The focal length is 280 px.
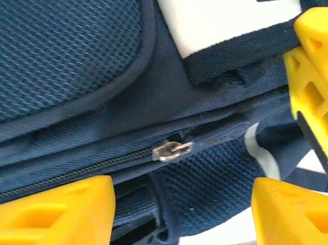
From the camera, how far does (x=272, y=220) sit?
0.076 m

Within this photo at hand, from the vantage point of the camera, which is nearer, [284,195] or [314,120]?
[284,195]

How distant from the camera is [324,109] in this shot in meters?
0.103

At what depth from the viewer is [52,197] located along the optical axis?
0.078 metres

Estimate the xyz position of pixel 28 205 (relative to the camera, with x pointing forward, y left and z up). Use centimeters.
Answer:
(7.4, 3.4, -2.1)

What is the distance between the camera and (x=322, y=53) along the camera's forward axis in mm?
96

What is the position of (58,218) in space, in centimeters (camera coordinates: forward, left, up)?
(6.9, 2.5, -2.3)

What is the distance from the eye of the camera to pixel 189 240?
0.258 m

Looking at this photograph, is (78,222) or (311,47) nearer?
(78,222)

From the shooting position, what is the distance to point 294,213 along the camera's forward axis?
6.7 centimetres

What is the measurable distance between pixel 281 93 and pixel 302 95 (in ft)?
0.048

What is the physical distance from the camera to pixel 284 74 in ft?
0.402

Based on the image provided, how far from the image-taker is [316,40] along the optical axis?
3.86 inches

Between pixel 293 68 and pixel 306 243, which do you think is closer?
pixel 306 243

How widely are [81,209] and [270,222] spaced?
51mm

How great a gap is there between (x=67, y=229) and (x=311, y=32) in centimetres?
10.1

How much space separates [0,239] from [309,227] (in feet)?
0.221
